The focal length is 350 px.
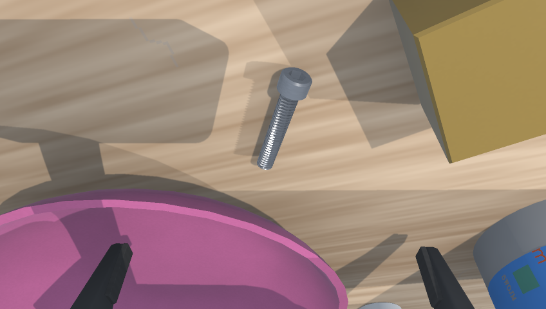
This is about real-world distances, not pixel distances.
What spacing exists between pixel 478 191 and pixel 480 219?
0.02m

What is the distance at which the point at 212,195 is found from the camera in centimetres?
12.1

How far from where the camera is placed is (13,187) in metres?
0.12

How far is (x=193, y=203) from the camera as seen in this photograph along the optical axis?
0.288 ft

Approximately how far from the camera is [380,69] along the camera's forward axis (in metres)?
0.09

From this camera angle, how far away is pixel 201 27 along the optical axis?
0.08 m

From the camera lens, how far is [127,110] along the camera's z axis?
0.313 ft

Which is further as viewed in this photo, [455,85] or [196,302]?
[196,302]

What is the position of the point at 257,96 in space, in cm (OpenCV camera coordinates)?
(-0.4, -1.5, 9.2)

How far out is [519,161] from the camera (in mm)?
108

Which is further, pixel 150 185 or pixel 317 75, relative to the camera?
pixel 150 185

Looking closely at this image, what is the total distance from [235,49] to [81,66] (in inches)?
1.52

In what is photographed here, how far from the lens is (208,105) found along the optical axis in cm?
9.4

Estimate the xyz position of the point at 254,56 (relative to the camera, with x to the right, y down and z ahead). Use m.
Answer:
(-0.005, -0.023, 0.084)

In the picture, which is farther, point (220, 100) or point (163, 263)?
point (163, 263)

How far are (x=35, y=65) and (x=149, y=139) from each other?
0.03 m

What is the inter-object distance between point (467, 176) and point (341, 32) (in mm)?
67
